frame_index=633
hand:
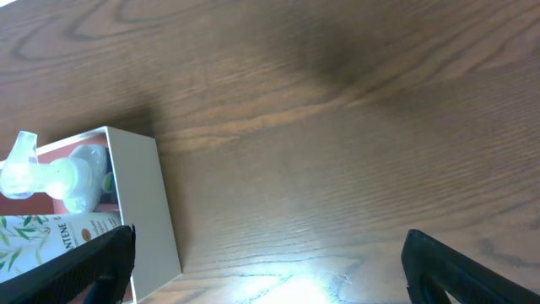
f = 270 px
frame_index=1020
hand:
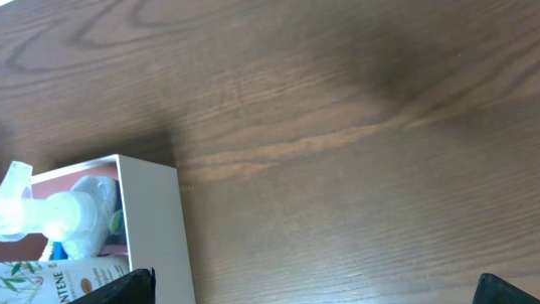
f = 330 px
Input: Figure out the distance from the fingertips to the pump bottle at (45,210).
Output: ~0.246 m
